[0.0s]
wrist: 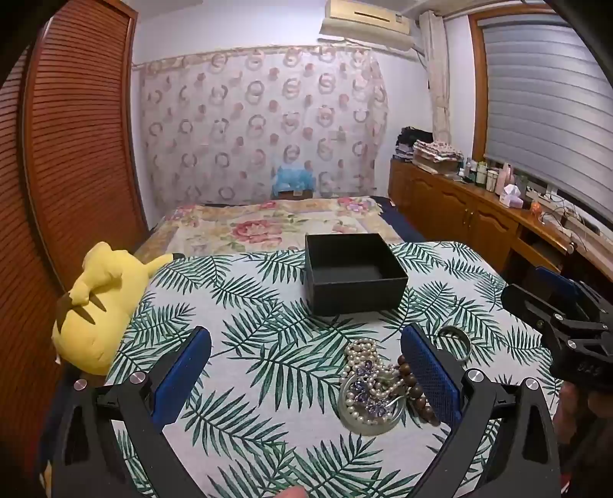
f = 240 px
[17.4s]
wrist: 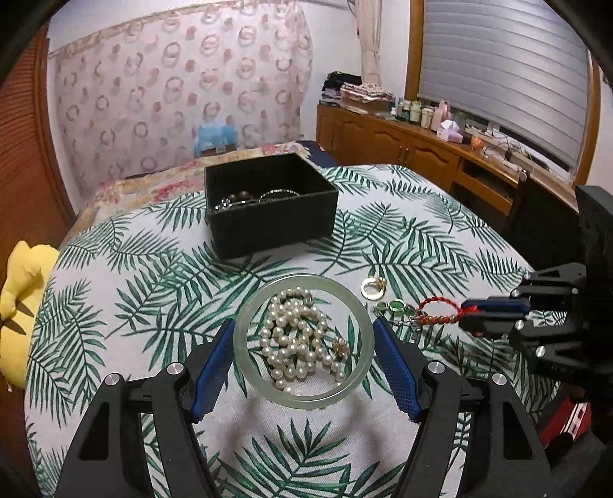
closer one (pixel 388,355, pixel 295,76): pixel 388,355
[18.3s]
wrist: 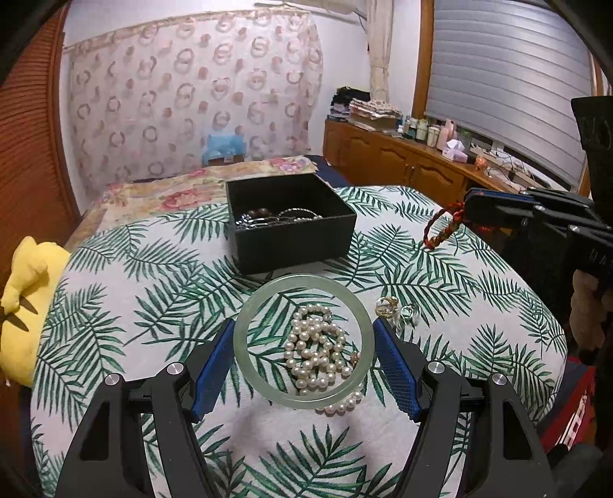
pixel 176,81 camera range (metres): 1.3
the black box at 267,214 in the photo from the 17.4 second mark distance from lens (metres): 0.2
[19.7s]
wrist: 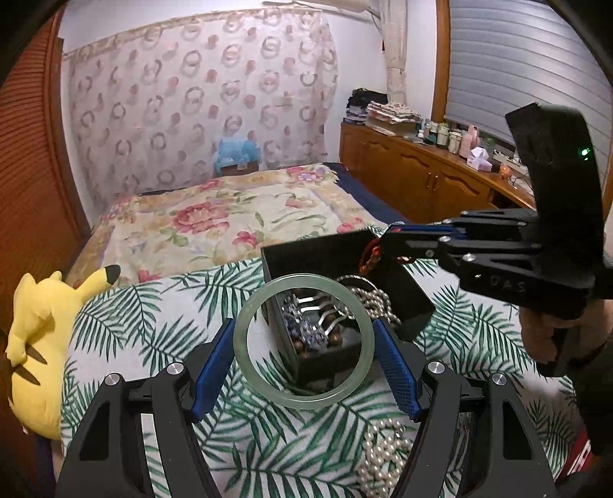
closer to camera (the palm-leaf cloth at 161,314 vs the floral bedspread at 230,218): palm-leaf cloth
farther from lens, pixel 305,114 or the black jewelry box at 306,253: pixel 305,114
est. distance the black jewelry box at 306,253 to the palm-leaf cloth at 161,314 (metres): 0.2
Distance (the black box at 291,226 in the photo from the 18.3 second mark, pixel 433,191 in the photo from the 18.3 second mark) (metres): 1.3
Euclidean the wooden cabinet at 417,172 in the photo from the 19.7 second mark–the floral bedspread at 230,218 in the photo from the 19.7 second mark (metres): 1.2
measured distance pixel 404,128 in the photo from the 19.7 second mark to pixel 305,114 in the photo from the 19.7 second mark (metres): 0.8
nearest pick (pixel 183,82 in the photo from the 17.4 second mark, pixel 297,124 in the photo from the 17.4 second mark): pixel 183,82 in the photo from the 17.4 second mark
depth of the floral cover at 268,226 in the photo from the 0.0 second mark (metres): 1.2
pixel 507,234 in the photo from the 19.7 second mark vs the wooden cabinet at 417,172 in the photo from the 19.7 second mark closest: pixel 507,234 in the photo from the 19.7 second mark
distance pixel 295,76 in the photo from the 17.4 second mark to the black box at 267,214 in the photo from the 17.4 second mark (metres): 2.1
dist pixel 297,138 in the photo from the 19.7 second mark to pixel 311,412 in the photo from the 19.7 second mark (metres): 2.1
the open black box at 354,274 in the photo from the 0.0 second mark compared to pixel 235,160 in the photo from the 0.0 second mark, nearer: open black box at 354,274 in the photo from the 0.0 second mark
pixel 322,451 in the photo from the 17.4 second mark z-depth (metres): 0.1
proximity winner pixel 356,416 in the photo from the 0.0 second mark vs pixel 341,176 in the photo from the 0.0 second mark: pixel 356,416 in the photo from the 0.0 second mark
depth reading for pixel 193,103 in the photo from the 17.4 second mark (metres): 1.5
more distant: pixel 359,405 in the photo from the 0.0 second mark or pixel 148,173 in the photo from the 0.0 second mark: pixel 148,173 in the photo from the 0.0 second mark
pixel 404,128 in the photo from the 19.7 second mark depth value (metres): 1.4
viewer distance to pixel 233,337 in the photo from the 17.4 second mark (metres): 0.1
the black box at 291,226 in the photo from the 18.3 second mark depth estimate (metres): 0.2
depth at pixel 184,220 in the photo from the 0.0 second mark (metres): 1.2
